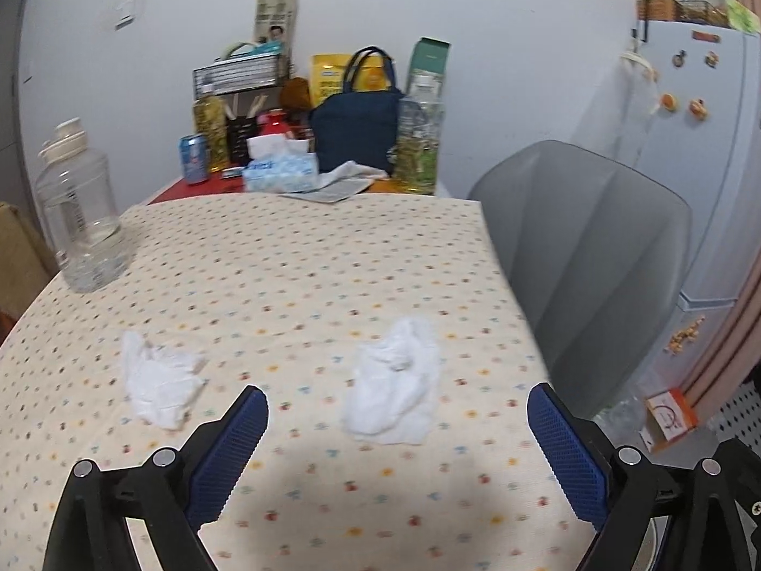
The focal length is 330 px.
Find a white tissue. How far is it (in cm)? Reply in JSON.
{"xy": [391, 399], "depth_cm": 23.0}
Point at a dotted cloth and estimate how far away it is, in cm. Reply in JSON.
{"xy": [445, 544], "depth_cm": 15.9}
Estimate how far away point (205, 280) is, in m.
0.348
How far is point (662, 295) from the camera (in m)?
0.373
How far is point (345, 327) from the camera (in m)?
0.308
